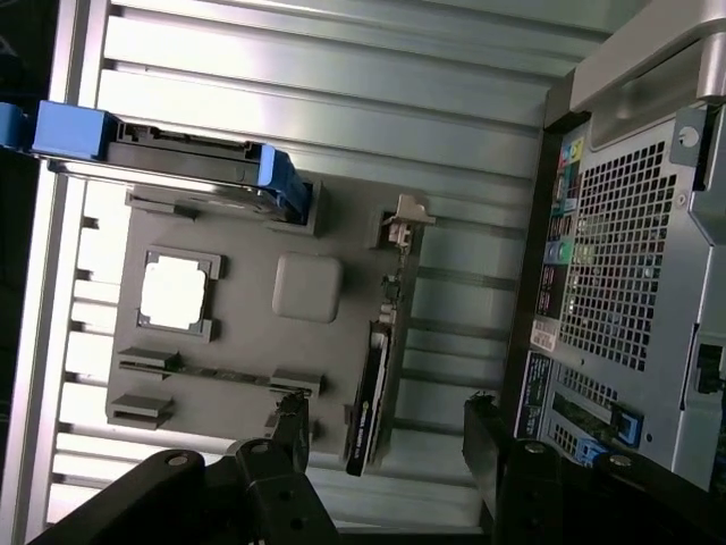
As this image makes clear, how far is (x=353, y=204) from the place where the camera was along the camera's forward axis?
336 millimetres

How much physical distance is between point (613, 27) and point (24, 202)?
1.371 m

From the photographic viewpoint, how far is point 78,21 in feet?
1.091

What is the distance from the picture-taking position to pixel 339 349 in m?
0.339

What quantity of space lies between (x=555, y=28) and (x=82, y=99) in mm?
361

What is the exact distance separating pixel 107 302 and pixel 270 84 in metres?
0.208

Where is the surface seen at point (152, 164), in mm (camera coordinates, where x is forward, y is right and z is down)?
(183, -87, -47)

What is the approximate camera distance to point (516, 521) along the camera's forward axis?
74 mm

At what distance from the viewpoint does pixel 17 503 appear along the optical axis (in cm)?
34.2

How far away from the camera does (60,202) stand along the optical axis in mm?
336

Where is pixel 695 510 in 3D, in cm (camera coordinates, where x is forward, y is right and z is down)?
(7.9, 6.0, 4.1)

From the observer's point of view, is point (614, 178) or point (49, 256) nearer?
point (614, 178)

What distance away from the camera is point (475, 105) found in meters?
0.337

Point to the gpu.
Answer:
(372, 375)

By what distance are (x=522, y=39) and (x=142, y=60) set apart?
28.8cm

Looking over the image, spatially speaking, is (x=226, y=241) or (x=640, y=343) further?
(x=226, y=241)

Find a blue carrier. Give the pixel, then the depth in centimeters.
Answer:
(180, 152), 18.3 centimeters

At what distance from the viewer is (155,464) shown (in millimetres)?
93
